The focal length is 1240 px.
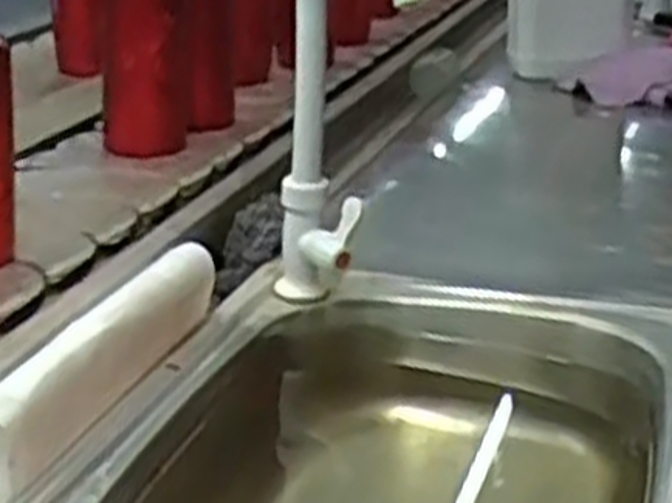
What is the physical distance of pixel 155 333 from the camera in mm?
821

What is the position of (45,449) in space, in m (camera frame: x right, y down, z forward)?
(-0.162, 0.110, 0.686)

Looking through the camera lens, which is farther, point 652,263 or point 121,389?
point 652,263

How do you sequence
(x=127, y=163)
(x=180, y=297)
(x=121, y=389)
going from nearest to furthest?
(x=121, y=389) → (x=180, y=297) → (x=127, y=163)

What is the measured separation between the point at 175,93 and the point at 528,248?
414 millimetres

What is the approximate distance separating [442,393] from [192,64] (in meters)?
0.499

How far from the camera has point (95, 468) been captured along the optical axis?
71.1cm

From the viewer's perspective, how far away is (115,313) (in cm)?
79.1

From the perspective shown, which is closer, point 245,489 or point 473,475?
point 473,475

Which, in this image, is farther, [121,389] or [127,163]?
[127,163]

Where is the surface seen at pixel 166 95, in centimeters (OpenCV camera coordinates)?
(-17.0, -15.6, 124.0)

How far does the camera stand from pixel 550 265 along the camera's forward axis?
1061 millimetres

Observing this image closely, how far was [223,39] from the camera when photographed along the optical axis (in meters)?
1.345

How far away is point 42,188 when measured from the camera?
1107mm

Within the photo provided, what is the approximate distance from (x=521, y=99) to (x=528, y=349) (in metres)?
0.731

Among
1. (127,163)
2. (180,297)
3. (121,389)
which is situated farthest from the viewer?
(127,163)

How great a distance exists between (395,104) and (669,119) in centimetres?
33.4

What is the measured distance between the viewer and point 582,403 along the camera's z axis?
2.962 feet

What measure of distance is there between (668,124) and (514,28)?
56.3 centimetres

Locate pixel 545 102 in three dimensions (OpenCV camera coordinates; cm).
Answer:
(26.5, -18.8, 157.2)

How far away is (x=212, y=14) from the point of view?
1.303 m

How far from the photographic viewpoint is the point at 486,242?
1073 millimetres

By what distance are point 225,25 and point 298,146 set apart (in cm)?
47.7
